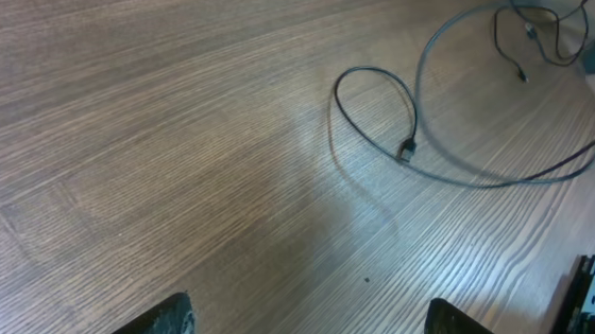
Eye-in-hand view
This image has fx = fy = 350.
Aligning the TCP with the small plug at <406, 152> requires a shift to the right.
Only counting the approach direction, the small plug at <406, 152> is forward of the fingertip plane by 0.318 m.
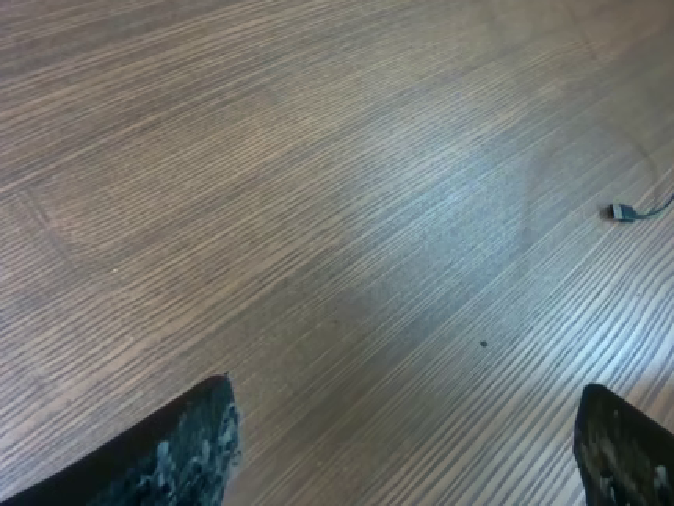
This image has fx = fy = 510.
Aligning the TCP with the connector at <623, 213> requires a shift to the right.
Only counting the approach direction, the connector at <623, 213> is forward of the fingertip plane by 0.329 m.
